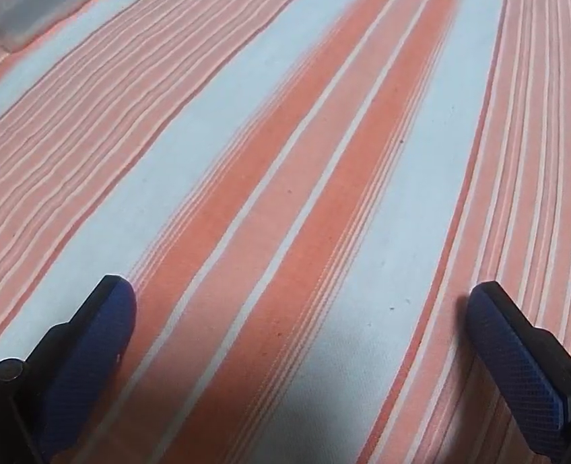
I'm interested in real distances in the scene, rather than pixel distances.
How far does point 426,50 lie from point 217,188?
117 millimetres

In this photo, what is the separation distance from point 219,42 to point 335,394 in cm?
15.3

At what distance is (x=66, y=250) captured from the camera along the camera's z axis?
0.123m

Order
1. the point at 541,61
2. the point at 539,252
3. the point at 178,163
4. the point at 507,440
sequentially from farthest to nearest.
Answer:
the point at 541,61 > the point at 178,163 > the point at 539,252 > the point at 507,440

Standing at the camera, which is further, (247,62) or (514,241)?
(247,62)

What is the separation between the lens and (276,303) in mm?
115

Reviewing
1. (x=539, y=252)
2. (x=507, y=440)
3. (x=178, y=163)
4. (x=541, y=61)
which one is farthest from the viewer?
(x=541, y=61)

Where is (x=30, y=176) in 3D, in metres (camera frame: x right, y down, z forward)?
(-0.098, -0.018, 0.137)

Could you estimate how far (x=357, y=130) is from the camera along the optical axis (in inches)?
5.75

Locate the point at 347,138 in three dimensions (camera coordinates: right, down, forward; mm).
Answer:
(22, -33, 145)

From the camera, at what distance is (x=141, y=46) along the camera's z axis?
0.569ft

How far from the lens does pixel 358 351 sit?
0.108 m

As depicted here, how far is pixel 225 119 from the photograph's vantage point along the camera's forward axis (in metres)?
0.150

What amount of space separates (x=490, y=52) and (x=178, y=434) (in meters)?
0.202

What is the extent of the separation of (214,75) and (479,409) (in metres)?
0.155

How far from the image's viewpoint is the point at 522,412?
2.99 inches

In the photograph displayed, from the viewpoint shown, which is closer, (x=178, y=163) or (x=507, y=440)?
(x=507, y=440)

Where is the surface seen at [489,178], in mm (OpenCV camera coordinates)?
(72, -17, 133)

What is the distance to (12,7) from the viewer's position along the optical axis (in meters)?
0.160

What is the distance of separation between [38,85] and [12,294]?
0.348 ft

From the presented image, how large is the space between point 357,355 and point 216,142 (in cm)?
8.7

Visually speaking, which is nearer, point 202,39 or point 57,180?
point 57,180

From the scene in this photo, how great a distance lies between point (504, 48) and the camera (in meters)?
0.171
